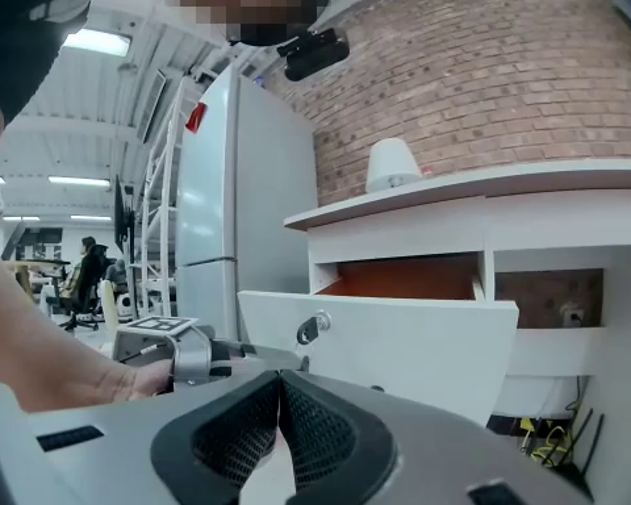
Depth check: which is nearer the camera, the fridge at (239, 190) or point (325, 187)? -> fridge at (239, 190)
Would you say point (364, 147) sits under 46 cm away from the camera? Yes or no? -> no
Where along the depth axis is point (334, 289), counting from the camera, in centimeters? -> 44.2
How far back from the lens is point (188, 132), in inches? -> 32.4
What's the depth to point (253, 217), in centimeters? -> 65.3
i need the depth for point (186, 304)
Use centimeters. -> 72.1
